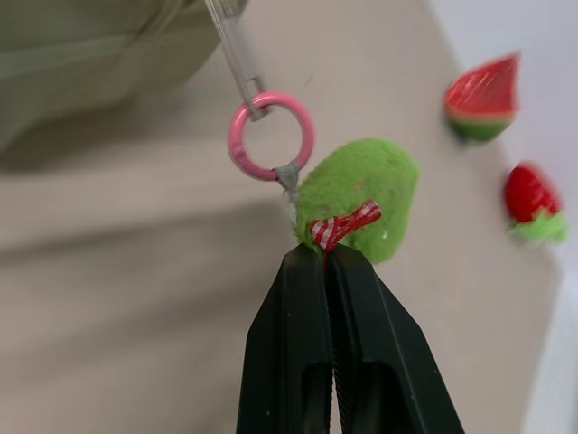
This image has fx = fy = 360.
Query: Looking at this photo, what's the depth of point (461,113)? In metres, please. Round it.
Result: 0.41 m
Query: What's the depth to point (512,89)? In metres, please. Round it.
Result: 0.42 m
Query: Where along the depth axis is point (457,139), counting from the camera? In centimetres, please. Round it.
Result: 47 cm
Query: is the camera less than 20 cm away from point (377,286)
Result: yes
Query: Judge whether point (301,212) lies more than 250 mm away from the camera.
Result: no
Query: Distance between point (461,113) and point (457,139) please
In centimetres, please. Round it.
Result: 7 cm
